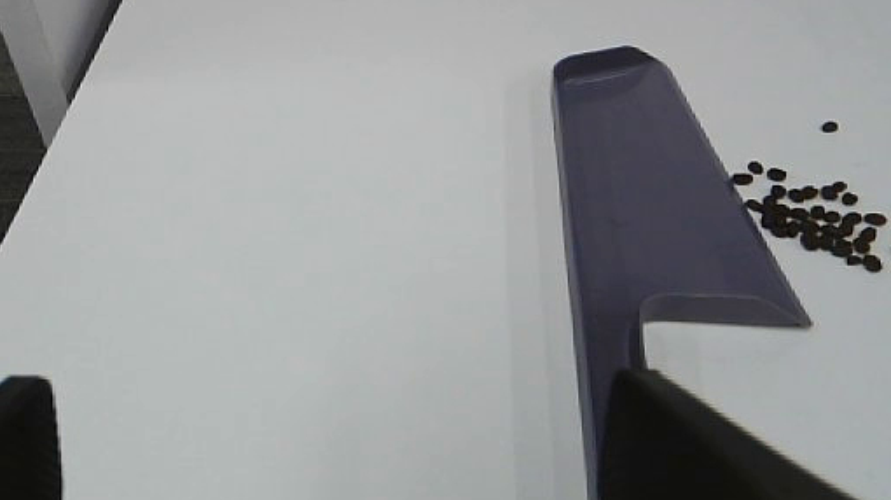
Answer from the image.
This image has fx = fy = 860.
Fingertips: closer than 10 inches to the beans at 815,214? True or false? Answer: false
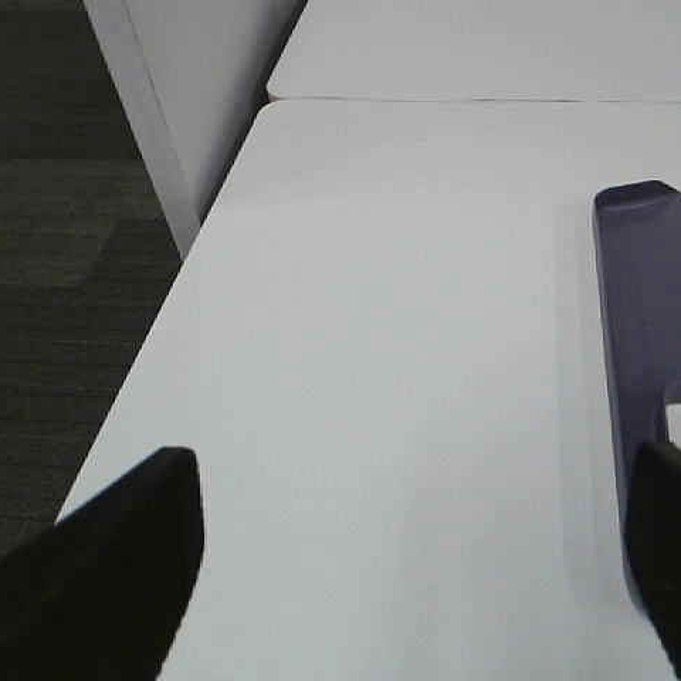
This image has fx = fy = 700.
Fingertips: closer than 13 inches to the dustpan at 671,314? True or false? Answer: false
